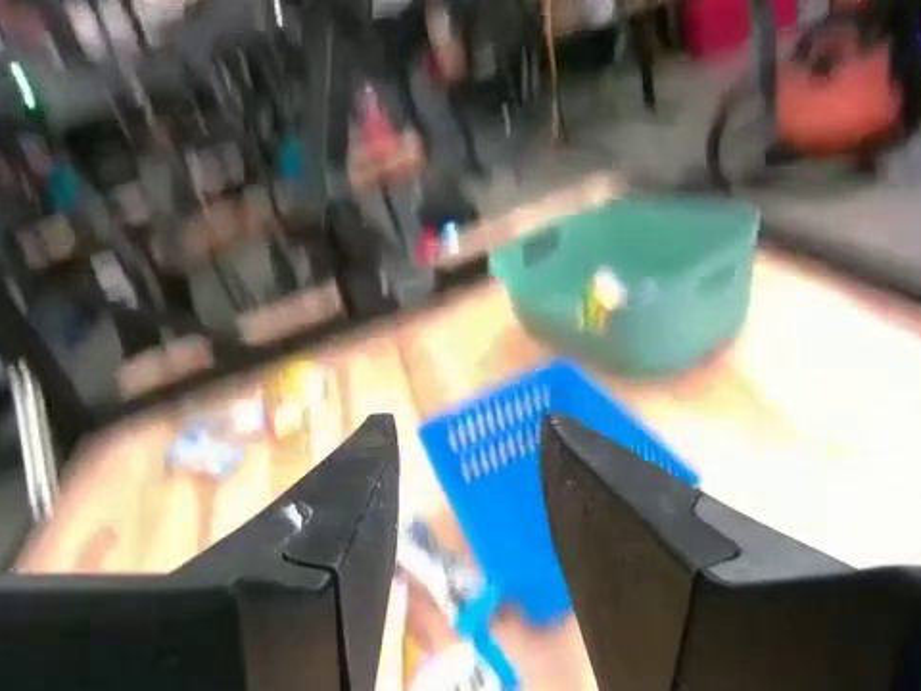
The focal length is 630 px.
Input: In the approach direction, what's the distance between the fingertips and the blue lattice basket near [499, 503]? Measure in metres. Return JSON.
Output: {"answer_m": 0.243}
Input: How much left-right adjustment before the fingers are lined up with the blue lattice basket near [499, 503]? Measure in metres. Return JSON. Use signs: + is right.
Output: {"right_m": 0.038}
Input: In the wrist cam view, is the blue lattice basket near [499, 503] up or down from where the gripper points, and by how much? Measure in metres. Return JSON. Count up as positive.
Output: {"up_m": -0.183}
